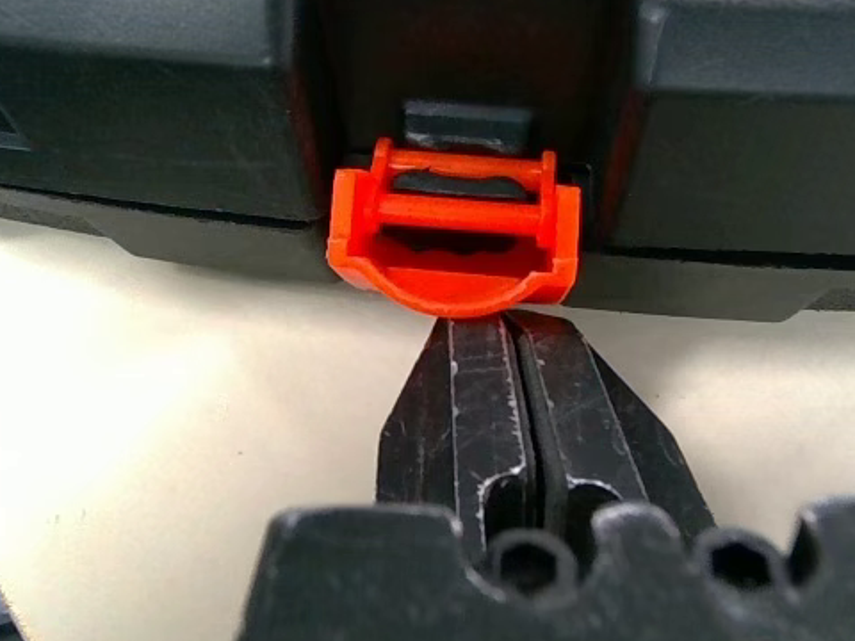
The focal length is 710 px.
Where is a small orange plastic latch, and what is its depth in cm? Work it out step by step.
Position in the image: (447, 255)
Endpoints: (332, 222), (578, 240)
Size in pixels = √((578 − 332)² + (240 − 222)²) = 247 px
Real size ≈ 2.7 cm
Depth = focal length × real size ÷ size in pixels = 710 × 2.7 ÷ 247 = 7.8 cm
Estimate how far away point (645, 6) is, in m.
0.06
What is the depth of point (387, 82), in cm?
7.8
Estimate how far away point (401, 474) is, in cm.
6.4
